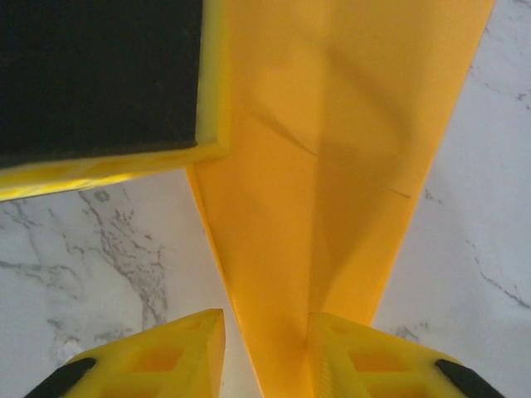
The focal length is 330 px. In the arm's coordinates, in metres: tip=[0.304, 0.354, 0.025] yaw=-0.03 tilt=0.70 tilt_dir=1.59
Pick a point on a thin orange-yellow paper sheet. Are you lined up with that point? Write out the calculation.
Thin orange-yellow paper sheet: at (347, 84)
Going straight down, the gripper lands at: (268, 324)
Offset right in the image ≈ 0.028 m
Offset up in the image ≈ 0.080 m
Image right, in the arm's axes = (cos(yaw), sin(yaw)) = (cos(-0.03), sin(-0.03)) = (1.000, -0.030)
Image up, in the arm's axes = (-sin(yaw), cos(yaw)) = (0.030, 1.000)
Move = offset right × image right + offset up × image up = 0.028 × (1.000, -0.030) + 0.080 × (0.030, 1.000) = (0.030, 0.079) m
Goal = tip + move = (0.304, 0.354) + (0.030, 0.079) = (0.334, 0.433) m
Distance to move = √(0.030² + 0.079²) = 0.085 m
Lined up (within 0.02 m)? 0.085 ≥ 0.02, so no
